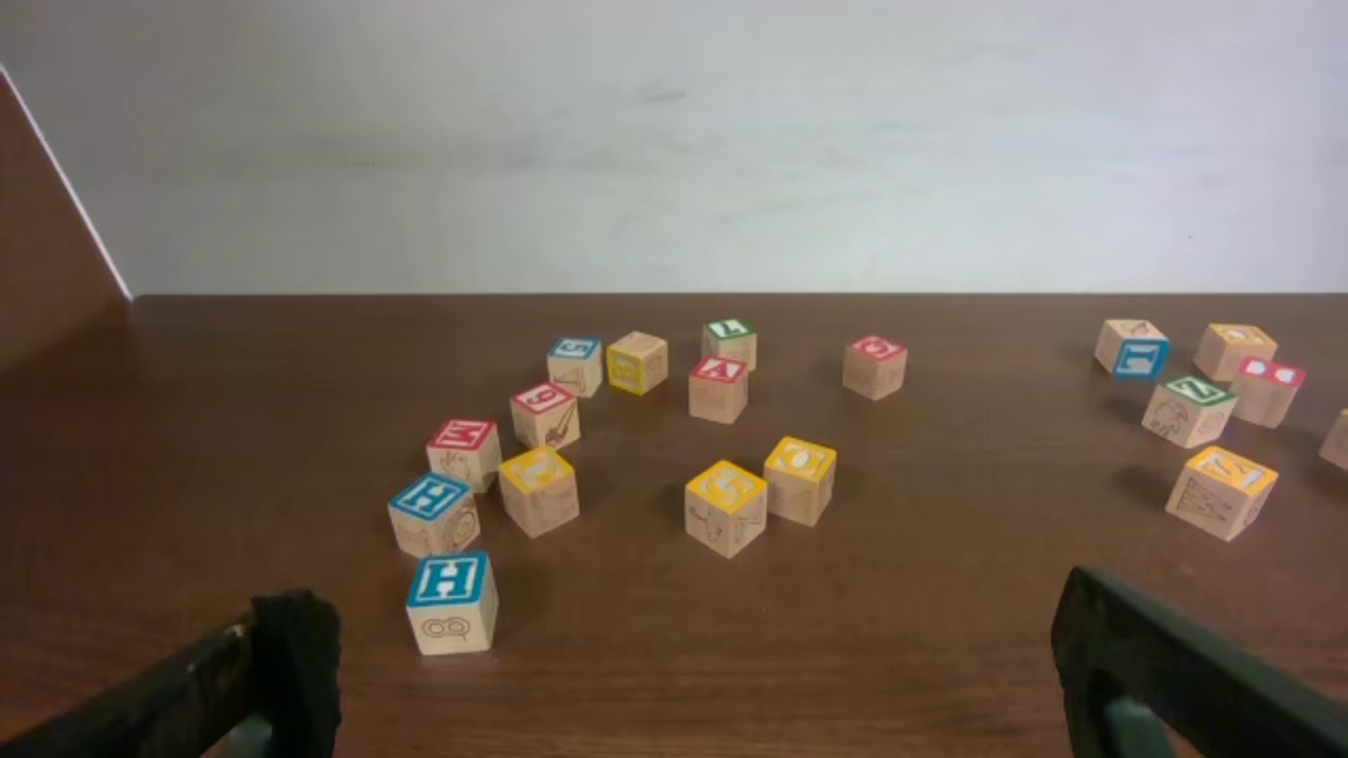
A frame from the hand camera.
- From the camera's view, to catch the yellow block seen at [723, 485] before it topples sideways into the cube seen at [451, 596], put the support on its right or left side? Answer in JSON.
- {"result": "left"}
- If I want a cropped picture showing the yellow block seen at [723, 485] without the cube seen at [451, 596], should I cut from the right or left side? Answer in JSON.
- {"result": "left"}
